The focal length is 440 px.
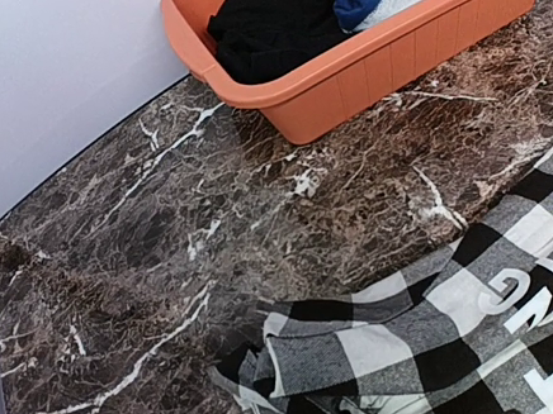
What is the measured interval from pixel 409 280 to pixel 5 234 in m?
0.517

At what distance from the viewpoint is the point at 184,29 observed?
0.381 meters

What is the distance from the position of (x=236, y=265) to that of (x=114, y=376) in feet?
0.494

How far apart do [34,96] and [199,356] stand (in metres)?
0.382

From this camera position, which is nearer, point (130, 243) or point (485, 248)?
point (485, 248)

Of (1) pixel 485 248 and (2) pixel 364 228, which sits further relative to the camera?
(2) pixel 364 228

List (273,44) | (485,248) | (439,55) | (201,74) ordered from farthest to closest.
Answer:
(273,44), (439,55), (201,74), (485,248)

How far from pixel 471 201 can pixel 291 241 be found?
0.148 meters

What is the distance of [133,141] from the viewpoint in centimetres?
50.0

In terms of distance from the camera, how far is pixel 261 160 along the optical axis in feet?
1.349

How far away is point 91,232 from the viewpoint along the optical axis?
448 mm

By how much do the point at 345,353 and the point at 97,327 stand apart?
272 mm

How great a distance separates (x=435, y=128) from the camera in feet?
1.184

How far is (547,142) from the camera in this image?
0.315 m

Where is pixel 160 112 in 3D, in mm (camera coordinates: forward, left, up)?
(510, 142, 115)

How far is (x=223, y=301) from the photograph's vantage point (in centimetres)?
34.9

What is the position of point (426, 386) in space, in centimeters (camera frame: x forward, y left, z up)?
(20.4, -7.7, -9.4)

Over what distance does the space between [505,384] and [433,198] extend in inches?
6.30

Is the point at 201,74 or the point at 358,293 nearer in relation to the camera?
the point at 358,293

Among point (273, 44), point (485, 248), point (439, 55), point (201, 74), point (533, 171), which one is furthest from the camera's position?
point (273, 44)

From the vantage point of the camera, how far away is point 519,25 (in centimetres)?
38.8

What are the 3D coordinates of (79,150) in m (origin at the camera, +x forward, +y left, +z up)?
(0.561, 0.275, 0.079)

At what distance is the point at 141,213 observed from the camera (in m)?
0.434
